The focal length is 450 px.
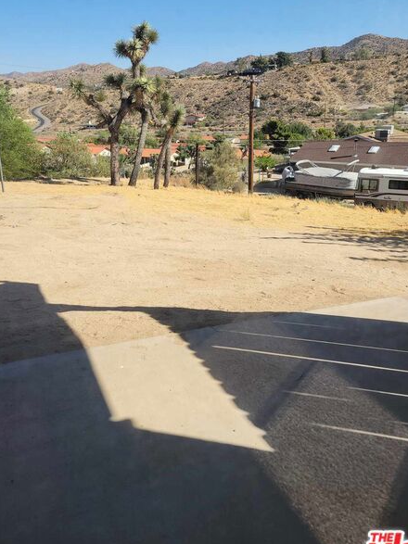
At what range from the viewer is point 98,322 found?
6845 mm

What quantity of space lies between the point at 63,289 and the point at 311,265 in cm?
554

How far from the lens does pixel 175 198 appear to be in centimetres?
2420

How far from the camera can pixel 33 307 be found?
7.38 metres

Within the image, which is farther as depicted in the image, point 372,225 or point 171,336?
point 372,225

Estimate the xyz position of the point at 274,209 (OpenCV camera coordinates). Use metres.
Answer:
(3.32, -2.92, 21.07)

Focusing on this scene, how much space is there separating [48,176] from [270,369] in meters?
34.5

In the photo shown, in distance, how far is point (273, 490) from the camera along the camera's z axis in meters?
3.56

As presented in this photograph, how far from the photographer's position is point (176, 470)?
147 inches

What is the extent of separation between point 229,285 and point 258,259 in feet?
8.02

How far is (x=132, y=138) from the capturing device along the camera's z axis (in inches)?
2336

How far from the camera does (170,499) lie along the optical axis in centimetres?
343

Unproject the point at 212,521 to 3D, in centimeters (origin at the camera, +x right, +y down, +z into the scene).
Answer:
(6, 175, 325)

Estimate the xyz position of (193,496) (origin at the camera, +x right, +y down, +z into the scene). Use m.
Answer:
(-0.08, 1.69, 3.47)

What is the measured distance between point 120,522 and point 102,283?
19.6 ft

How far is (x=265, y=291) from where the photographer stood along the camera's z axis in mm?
8496

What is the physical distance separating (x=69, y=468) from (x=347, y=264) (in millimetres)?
8358

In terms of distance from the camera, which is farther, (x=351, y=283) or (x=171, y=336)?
(x=351, y=283)

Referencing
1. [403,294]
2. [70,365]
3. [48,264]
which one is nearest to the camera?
[70,365]

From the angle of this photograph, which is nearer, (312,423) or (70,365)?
(312,423)

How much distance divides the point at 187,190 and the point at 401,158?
1655 cm

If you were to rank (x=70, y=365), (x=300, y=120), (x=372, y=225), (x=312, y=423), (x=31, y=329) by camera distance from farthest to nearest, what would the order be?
(x=300, y=120) > (x=372, y=225) > (x=31, y=329) > (x=70, y=365) > (x=312, y=423)

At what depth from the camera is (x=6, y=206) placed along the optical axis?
18.6 metres
